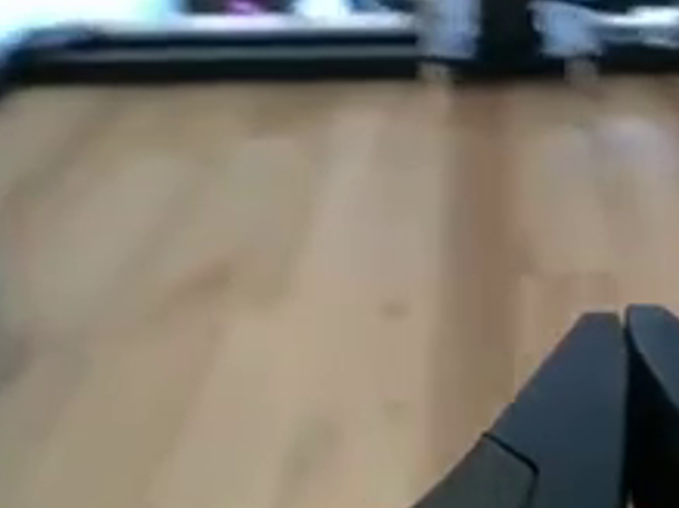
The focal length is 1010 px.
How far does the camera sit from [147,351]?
44.4cm

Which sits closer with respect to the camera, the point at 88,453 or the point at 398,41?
the point at 88,453

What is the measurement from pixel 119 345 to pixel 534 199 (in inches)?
9.16

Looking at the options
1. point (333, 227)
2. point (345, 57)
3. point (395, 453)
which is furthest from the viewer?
point (345, 57)

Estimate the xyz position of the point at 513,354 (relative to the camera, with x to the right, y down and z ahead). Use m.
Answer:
(0.074, 0.042, 0.420)

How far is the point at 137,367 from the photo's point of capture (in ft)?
1.428

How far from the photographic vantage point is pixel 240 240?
1.739 feet

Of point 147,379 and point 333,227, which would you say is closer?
point 147,379

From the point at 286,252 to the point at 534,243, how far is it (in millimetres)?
125

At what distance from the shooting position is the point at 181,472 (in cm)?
37.3

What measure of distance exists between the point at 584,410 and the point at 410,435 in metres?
0.307

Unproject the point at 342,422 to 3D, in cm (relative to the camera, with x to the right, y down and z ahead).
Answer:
(0.3, 6.3, 38.9)

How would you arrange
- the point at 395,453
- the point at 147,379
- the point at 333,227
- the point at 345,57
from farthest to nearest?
the point at 345,57 > the point at 333,227 > the point at 147,379 > the point at 395,453

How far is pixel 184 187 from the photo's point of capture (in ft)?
1.951

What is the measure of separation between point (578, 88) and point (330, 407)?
40.3 cm

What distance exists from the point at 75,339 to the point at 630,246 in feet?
0.861

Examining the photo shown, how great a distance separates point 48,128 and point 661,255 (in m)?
0.411

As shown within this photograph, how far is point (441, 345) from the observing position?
43.1cm

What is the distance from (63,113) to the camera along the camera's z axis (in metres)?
0.715

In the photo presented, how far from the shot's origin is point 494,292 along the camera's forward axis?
467mm

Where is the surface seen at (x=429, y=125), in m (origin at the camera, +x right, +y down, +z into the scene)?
(0.061, -0.085, 0.663)

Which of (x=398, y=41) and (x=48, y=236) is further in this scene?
(x=398, y=41)

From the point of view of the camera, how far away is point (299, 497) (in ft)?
1.165
